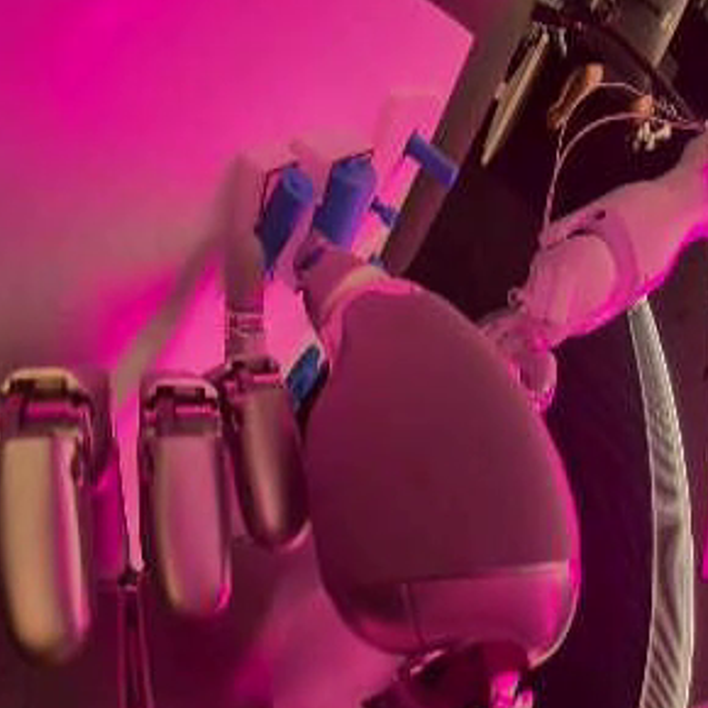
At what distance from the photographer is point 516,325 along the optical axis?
369 millimetres

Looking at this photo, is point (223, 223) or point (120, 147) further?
point (223, 223)

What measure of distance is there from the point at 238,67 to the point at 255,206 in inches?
1.64

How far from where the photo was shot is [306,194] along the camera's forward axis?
0.384 feet

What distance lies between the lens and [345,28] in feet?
0.360

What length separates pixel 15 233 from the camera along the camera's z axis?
0.047m

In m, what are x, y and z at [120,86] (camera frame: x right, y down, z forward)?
(-0.054, -0.051, 0.054)

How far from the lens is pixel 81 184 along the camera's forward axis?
58 millimetres

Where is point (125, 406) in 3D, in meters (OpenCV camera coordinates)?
(-0.100, 0.020, 0.121)

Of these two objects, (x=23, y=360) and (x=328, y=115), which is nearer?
(x=23, y=360)

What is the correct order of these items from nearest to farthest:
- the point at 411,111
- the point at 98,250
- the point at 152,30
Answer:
the point at 152,30
the point at 98,250
the point at 411,111

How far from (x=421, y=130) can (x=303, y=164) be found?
0.603 ft

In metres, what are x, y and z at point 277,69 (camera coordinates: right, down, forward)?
(-0.024, -0.079, 0.095)

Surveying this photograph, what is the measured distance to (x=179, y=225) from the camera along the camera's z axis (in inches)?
3.87

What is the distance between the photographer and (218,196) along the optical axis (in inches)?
4.22

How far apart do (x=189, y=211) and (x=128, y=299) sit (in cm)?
3.3

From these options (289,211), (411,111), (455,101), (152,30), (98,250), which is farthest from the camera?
(455,101)

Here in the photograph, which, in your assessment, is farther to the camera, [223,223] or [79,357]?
[223,223]

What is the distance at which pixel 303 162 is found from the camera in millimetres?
120

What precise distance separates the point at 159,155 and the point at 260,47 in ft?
0.140

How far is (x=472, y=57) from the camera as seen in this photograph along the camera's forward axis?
0.282 m

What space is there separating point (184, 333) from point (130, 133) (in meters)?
0.084

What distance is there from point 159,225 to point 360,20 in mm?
109
